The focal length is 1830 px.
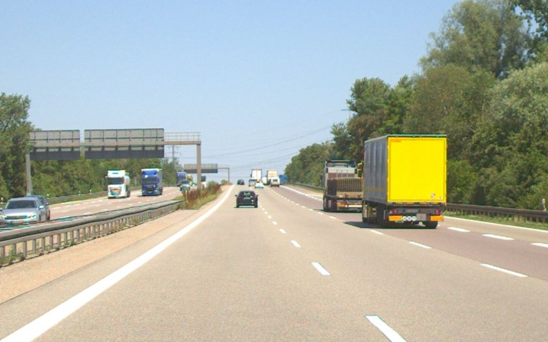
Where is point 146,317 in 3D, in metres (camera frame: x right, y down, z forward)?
(-1.57, 1.78, 22.45)

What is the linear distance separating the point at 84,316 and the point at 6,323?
164cm

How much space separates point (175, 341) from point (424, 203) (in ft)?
196

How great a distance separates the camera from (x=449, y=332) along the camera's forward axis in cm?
2043

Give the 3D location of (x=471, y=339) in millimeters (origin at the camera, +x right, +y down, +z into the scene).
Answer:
(2102, 1782, 19422)

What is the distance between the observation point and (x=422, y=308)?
80.5 ft

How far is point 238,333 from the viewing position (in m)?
19.8

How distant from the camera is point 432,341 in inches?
756

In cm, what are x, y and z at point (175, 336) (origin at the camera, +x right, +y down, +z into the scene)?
(-105, 176, 1949)

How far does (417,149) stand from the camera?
78.0 metres

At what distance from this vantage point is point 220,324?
70.0ft

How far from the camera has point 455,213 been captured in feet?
255

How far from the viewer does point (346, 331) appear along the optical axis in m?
20.3

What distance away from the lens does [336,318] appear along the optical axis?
22.5 meters

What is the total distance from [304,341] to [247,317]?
3.61 m

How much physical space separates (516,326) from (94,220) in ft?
108
